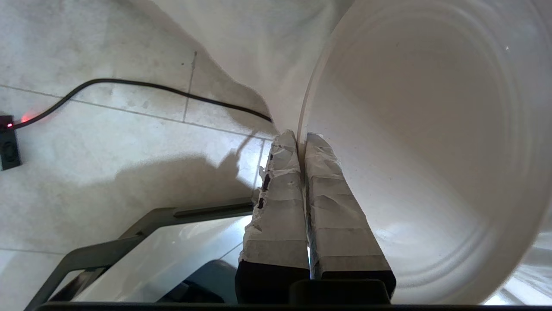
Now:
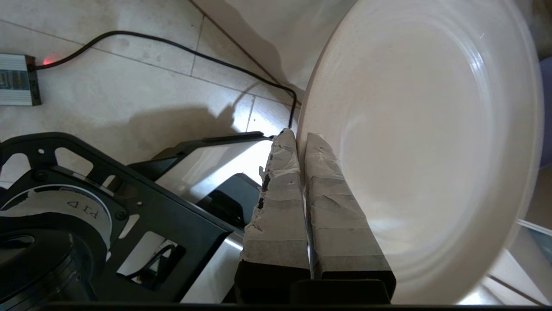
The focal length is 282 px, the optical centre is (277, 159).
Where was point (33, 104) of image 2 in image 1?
[7, 167]
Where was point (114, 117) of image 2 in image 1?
[98, 174]
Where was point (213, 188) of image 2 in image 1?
[182, 279]
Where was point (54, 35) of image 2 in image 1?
[31, 91]
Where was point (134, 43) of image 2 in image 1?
[117, 90]
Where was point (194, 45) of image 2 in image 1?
[186, 86]
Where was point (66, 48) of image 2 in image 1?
[44, 103]
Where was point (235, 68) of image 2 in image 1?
[237, 108]
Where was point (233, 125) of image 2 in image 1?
[239, 175]
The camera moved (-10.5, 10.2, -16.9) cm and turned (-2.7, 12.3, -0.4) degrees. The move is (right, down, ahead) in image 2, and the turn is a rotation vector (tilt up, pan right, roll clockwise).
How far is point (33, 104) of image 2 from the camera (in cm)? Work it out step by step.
Same point in image 1: (7, 167)
Lens distortion: small
Without the rotation = (7, 167) rotated by (2.7, -12.3, 0.4) degrees = (-142, 151)
Parallax in x = -142 - 33 = -175 px
Pixels from centre = -142 - 277 = -419 px
Depth = (focal length × move right - pixels from centre × move ahead) / parallax = (282 × (-10.5) - (-419) × (-16.9)) / (-175) = (-2961 - 7081.1) / (-175) = -10042.1 / (-175) = 57.4 cm
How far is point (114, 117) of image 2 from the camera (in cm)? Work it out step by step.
Same point in image 1: (98, 174)
Lens distortion: small
Without the rotation = (98, 174) rotated by (2.7, -12.3, 0.4) degrees = (-2, 160)
Parallax in x = -2 - 114 = -116 px
Pixels from centre = -2 - 277 = -279 px
Depth = (focal length × move right - pixels from centre × move ahead) / parallax = (282 × (-10.5) - (-279) × (-16.9)) / (-116) = (-2961 - 4715.1) / (-116) = -7676.1 / (-116) = 66.2 cm
